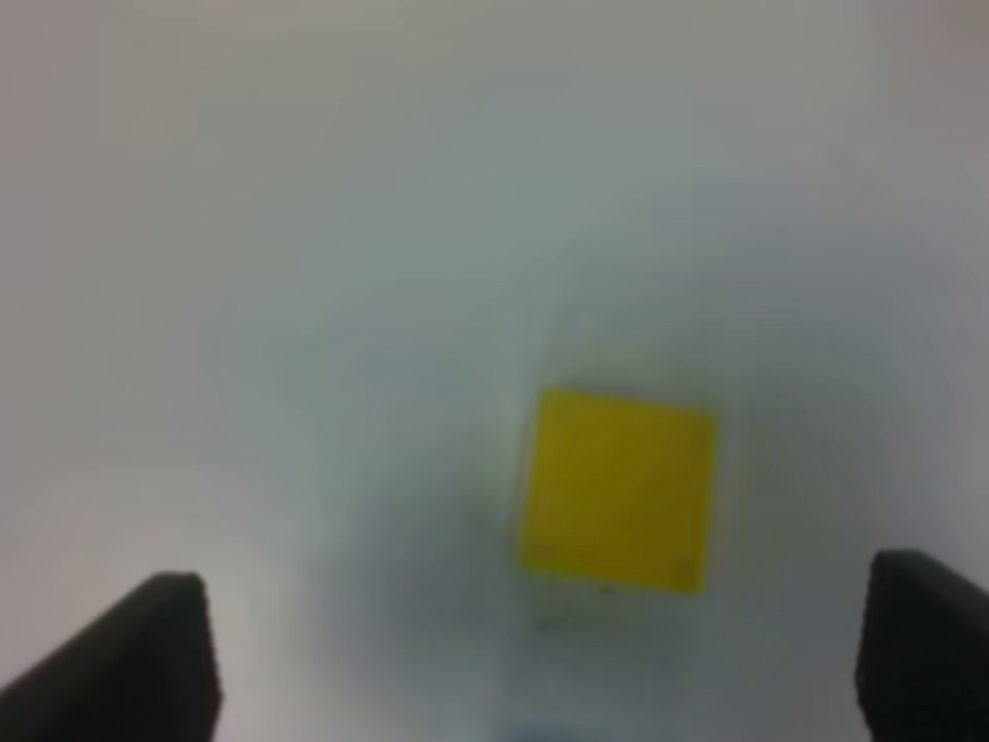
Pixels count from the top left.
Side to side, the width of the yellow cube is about 3.9 cm.
